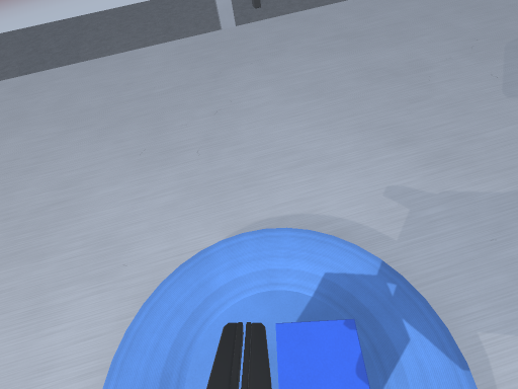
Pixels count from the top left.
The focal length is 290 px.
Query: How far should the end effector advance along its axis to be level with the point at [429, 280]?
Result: 8.5 cm
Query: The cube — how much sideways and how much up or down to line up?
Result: 3.2 cm to the right; 4.3 cm down
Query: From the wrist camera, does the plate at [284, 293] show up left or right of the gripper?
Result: right
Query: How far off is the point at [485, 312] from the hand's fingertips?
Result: 16.3 cm
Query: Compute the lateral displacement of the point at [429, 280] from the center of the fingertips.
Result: 11.5 cm to the right
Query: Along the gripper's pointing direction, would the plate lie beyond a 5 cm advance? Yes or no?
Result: yes
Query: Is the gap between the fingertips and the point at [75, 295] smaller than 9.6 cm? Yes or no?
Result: no
